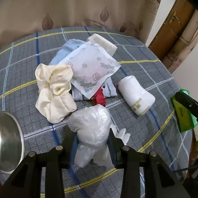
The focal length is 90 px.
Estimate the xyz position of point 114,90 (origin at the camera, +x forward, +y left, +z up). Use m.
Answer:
(0.179, -0.030, 0.016)

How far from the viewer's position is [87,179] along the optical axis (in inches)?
4.17

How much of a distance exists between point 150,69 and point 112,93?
236 mm

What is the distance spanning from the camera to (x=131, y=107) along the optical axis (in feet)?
0.60

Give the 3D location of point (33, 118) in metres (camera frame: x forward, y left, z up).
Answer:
(0.131, 0.113, -0.032)

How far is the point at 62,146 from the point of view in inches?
2.77

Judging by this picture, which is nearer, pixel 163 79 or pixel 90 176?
pixel 90 176

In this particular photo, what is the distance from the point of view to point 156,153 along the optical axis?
6.1 cm

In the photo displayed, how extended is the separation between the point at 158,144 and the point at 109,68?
200mm

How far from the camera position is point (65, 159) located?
0.06m

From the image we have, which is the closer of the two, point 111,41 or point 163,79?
point 163,79

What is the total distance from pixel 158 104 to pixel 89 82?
0.651ft

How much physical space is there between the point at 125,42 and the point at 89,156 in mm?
454

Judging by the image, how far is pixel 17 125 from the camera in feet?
0.38

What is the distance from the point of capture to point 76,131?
0.10m

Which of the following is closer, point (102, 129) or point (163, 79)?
point (102, 129)

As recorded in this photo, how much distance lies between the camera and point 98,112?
10.4 centimetres

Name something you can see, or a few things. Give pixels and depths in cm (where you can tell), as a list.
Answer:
- cream cloth (55, 93): 12.6 cm
- white packet (92, 71): 15.4 cm
- white block (103, 42): 17.2 cm
- red cloth (99, 97): 16.3 cm
- light blue cloth (65, 50): 16.5 cm
- crumpled clear plastic bag (91, 121)
